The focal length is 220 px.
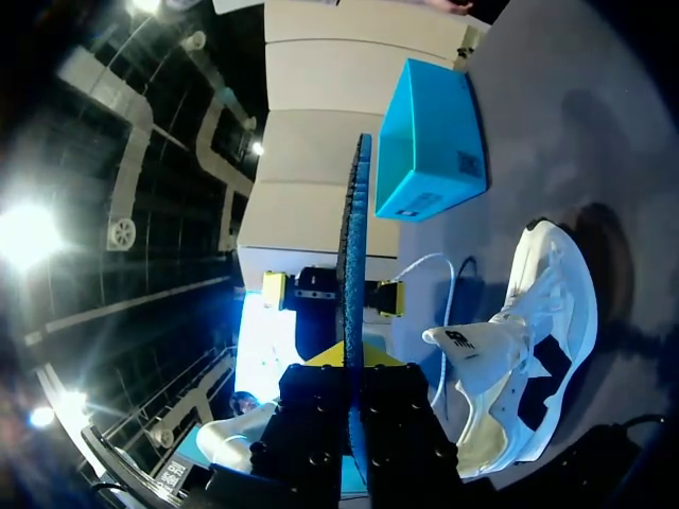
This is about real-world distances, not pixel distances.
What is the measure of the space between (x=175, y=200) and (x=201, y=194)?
684mm

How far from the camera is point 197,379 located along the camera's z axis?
3.642 m

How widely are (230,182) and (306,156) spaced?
11.819 feet

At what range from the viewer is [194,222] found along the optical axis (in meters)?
3.645

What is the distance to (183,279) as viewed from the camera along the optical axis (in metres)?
3.461

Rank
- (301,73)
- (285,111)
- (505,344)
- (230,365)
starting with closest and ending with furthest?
(505,344)
(301,73)
(285,111)
(230,365)

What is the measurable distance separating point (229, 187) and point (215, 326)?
329.3 cm

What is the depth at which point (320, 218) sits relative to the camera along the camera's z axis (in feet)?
6.119

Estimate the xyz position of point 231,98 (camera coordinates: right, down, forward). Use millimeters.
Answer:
(-2780, -3698, 3478)

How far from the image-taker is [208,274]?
13.697 ft

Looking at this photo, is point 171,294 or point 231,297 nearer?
point 171,294

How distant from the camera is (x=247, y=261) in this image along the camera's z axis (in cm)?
183.7

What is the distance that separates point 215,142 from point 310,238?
3.927 meters

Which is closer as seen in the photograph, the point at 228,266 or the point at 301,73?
the point at 301,73

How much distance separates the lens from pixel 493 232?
1.019ft

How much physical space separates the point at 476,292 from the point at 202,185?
4966 mm

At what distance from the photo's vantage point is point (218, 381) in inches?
169.12

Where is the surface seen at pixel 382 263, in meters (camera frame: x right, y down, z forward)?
(0.235, 0.020, 1.864)

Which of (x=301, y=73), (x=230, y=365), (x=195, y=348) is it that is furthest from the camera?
(x=230, y=365)

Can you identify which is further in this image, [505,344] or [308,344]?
[308,344]

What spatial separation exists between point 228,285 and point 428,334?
565.1 cm

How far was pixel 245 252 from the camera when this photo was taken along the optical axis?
1.776 meters

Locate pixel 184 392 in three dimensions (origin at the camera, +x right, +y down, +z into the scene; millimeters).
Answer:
(-3757, 2909, 3185)
